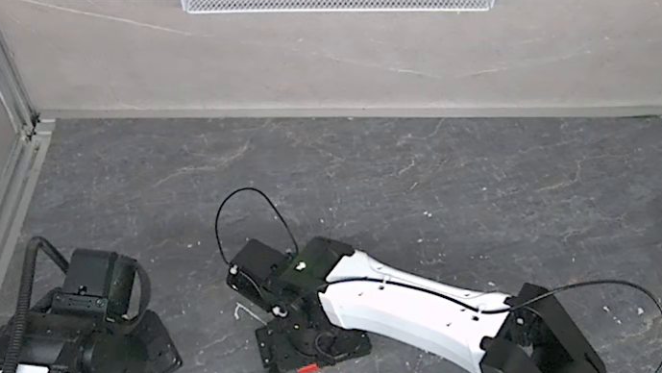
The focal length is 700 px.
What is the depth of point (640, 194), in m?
1.127
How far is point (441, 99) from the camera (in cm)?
125.6
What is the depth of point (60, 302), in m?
0.624
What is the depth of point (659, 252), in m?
1.057
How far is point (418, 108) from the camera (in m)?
1.263
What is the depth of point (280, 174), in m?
1.152
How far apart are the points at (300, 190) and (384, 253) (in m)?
0.177
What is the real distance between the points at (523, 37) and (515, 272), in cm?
38.5
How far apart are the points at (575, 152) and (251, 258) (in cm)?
66.4
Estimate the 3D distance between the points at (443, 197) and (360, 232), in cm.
15.0
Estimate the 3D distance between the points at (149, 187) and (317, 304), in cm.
55.1
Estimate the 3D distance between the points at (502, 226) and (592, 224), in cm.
14.0
